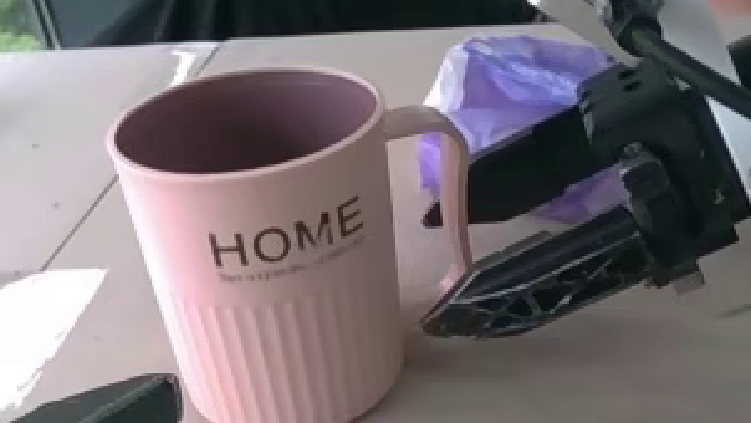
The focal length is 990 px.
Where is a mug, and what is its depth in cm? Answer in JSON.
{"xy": [252, 175], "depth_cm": 24.7}
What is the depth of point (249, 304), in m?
0.27
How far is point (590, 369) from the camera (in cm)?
32.2
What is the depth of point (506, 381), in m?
0.32
